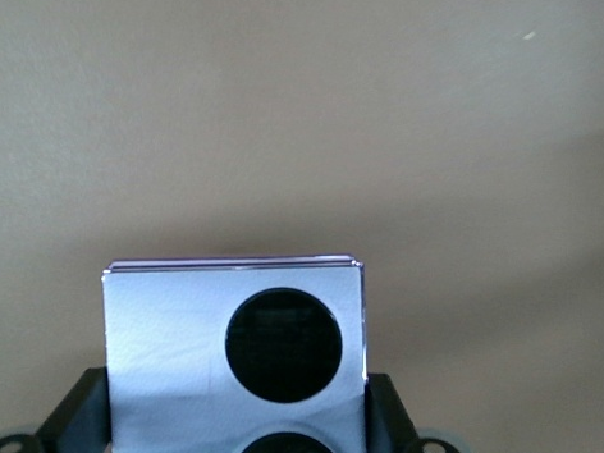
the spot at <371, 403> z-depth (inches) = 6
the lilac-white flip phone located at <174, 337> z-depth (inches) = 5
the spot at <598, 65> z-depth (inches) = 13
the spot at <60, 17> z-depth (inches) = 9
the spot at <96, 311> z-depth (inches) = 9
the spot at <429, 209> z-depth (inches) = 11
